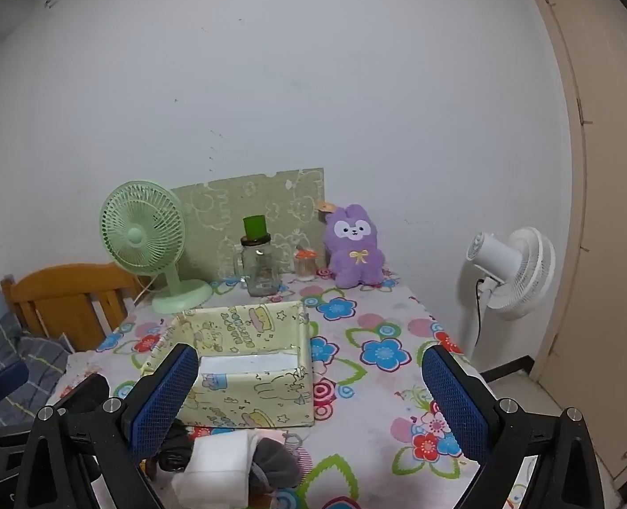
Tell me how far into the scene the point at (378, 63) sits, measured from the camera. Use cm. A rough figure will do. 63 centimeters
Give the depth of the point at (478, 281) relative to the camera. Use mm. 690 millimeters
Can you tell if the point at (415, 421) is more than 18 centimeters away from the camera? yes
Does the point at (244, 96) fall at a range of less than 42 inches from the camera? yes
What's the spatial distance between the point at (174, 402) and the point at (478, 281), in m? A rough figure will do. 0.81 meters
